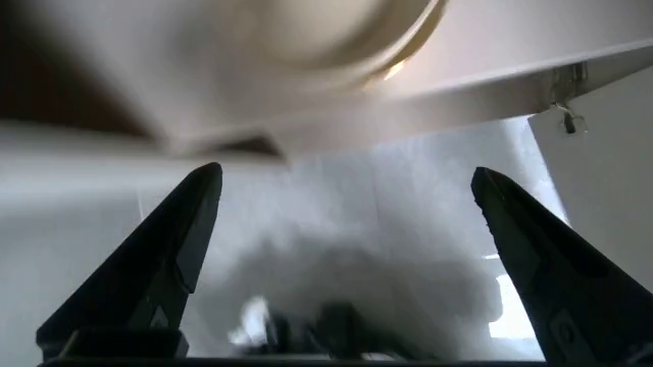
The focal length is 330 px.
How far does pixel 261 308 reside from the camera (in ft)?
2.382

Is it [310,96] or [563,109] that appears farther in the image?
[563,109]

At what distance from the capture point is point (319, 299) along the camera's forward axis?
0.694 m

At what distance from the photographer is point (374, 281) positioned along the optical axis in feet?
2.177

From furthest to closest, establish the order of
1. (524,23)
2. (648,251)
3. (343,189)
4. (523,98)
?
(343,189) > (523,98) > (648,251) > (524,23)

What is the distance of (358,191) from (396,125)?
18.1 centimetres

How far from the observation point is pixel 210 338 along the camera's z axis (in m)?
0.761

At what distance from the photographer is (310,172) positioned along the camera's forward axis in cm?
68.1

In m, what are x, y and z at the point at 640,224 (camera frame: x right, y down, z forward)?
(0.288, 0.039, 0.301)

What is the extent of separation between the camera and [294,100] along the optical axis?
0.272 m

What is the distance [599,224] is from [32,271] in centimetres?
84.2

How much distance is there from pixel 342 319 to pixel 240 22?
1.934ft

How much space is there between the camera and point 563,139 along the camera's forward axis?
0.390m

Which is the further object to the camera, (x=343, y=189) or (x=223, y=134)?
(x=343, y=189)

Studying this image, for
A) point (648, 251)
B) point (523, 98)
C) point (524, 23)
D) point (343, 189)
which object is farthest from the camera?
point (343, 189)

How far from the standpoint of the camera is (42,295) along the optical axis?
57.9 cm

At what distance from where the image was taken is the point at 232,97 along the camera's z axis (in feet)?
0.937

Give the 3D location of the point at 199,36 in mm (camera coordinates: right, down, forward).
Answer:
(-108, -127, 286)

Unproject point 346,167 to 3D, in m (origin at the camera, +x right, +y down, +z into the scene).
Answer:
(0.043, -0.030, 0.663)

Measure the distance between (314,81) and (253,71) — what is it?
0.177 ft

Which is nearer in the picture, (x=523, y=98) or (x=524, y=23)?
(x=524, y=23)

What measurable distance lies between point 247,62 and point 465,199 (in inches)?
19.32

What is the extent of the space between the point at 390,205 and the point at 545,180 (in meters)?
0.274
